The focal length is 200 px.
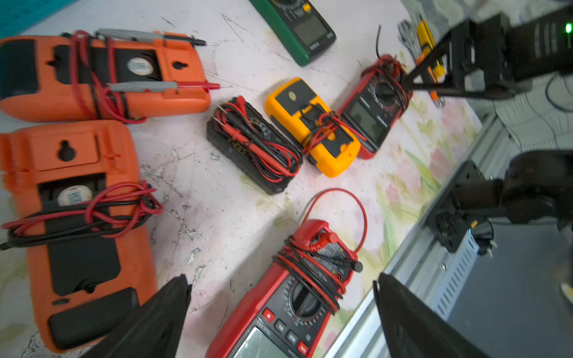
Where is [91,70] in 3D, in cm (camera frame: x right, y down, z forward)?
(-17.7, -9.0, 18.6)

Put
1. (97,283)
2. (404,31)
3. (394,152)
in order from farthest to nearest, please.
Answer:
(404,31) > (394,152) > (97,283)

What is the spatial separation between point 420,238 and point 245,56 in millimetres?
395

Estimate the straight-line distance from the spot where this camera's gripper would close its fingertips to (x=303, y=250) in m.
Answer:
0.117

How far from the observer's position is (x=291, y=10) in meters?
0.318

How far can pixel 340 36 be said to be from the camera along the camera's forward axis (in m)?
0.384

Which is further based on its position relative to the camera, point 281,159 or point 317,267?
point 281,159

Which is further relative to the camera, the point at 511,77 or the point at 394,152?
the point at 394,152

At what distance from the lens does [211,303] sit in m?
0.220

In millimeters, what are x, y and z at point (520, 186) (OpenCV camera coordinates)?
(317, 15, 269)

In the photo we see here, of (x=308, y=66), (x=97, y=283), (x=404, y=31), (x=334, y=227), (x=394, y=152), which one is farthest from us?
(x=404, y=31)

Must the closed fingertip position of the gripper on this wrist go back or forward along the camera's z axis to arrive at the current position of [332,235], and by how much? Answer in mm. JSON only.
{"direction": "forward", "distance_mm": 114}

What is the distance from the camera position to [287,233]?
0.266m

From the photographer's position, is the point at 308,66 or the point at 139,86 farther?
the point at 308,66

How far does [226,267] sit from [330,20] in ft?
1.425

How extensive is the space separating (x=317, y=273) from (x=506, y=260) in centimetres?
45.9

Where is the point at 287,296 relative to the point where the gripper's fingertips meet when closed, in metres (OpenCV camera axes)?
(0.005, 0.062, 0.103)

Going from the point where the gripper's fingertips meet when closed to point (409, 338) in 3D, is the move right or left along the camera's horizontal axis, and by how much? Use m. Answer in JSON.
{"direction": "right", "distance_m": 0.047}

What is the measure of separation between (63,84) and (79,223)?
4.58 inches

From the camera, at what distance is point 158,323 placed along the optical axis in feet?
0.244

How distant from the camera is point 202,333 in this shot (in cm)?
21.2

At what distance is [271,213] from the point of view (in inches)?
10.40

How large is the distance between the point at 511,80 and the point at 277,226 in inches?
11.79

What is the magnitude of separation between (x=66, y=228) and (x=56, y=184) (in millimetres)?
36

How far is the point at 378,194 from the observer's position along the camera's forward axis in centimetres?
33.2

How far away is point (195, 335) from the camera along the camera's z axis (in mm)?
210

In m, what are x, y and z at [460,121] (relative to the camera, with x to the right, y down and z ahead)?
(0.407, -0.114, 0.459)
